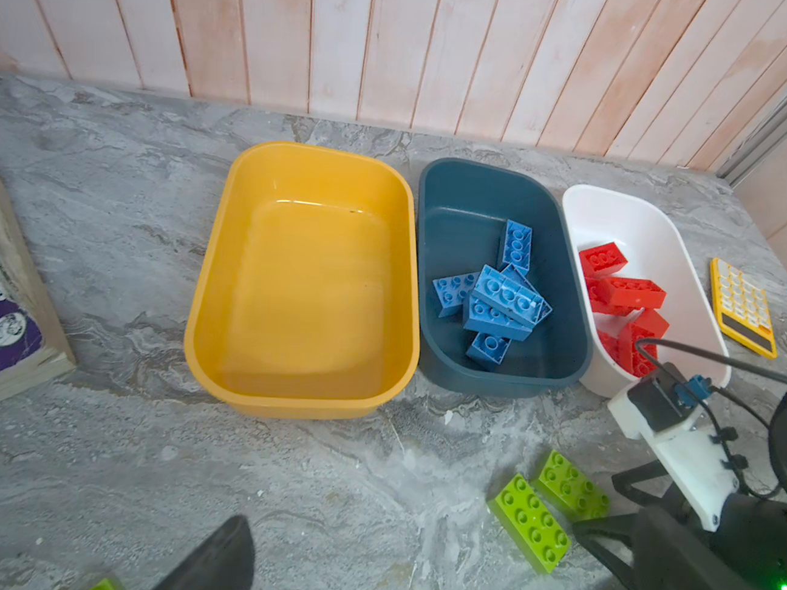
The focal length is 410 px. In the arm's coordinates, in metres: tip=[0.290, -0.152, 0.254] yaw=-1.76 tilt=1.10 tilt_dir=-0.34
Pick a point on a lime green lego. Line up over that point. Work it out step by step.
Lime green lego: pixel (538, 536)
Spot straight below the gripper: (345, 585)
Gap right in the image ~ 0.143 m
Gap up in the image ~ 0.028 m
Image right, in the arm's axes = (cos(yaw), sin(yaw)) = (cos(-1.76), sin(-1.76)) = (-0.188, -0.982)
Image up, in the arm's axes = (-sin(yaw), cos(yaw)) = (0.982, -0.188)
Move = gap right * image right + gap up * image up = 0.143 * (-0.188, -0.982) + 0.028 * (0.982, -0.188) = (0.001, -0.146) m
Target = tip + move = (0.290, -0.152) + (0.001, -0.146) = (0.291, -0.298) m
Length of the move = sqrt(0.001**2 + (-0.146)**2) = 0.146 m
Lined up before the move (within 0.02 m)? 0.146 >= 0.02, so no
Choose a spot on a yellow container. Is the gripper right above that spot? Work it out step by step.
Yellow container: pixel (303, 318)
Spot straight below the gripper: (345, 585)
Gap right in the image ~ -0.062 m
Gap up in the image ~ 0.192 m
Image right, in the arm's axes = (cos(yaw), sin(yaw)) = (cos(-1.76), sin(-1.76)) = (-0.188, -0.982)
Image up, in the arm's axes = (-sin(yaw), cos(yaw)) = (0.982, -0.188)
Move = gap right * image right + gap up * image up = -0.062 * (-0.188, -0.982) + 0.192 * (0.982, -0.188) = (0.200, 0.025) m
Target = tip + move = (0.290, -0.152) + (0.200, 0.025) = (0.490, -0.127) m
Length of the move = sqrt(0.200**2 + 0.025**2) = 0.202 m
Lined up (within 0.02 m)? 0.202 >= 0.02, so no
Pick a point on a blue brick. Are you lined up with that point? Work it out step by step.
Blue brick: pixel (485, 351)
Spot straight below the gripper: (345, 585)
Gap right in the image ~ 0.107 m
Gap up in the image ~ 0.174 m
Image right, in the arm's axes = (cos(yaw), sin(yaw)) = (cos(-1.76), sin(-1.76)) = (-0.188, -0.982)
Image up, in the arm's axes = (-sin(yaw), cos(yaw)) = (0.982, -0.188)
Move = gap right * image right + gap up * image up = 0.107 * (-0.188, -0.982) + 0.174 * (0.982, -0.188) = (0.151, -0.138) m
Target = tip + move = (0.290, -0.152) + (0.151, -0.138) = (0.441, -0.290) m
Length of the move = sqrt(0.151**2 + (-0.138)**2) = 0.205 m
Lined up (within 0.02 m)? 0.205 >= 0.02, so no
